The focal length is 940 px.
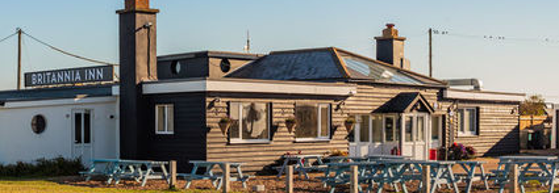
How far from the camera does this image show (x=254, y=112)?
25.2 meters

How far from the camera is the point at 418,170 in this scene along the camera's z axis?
22.3m

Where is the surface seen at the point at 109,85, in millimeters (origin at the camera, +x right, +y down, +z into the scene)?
(-5387, -334, 29746)

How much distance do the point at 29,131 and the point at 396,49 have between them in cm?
1367

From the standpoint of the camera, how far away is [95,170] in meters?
23.0

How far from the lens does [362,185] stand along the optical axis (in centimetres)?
2011

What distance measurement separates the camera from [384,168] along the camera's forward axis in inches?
794

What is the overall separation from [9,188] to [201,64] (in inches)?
440

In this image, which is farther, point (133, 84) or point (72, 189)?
point (133, 84)

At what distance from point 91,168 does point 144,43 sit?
4201 millimetres

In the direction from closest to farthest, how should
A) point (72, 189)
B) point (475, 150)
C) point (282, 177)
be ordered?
point (72, 189) → point (282, 177) → point (475, 150)

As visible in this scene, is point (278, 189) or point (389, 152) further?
point (389, 152)

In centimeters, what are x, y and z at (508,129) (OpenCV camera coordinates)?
(879, 126, 3612)

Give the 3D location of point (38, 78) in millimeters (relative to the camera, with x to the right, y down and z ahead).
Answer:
(-8524, -652, 33159)

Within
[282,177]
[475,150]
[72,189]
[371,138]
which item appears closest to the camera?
[72,189]

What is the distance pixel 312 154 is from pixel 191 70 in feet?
20.4

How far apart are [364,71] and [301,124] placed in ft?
13.6

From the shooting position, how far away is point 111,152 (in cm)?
2633

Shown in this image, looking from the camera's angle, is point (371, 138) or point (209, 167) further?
point (371, 138)

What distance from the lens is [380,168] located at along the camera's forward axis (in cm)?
2084

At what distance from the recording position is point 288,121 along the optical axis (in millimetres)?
25580

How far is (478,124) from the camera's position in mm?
34539

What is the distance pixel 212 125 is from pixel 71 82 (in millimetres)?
9143
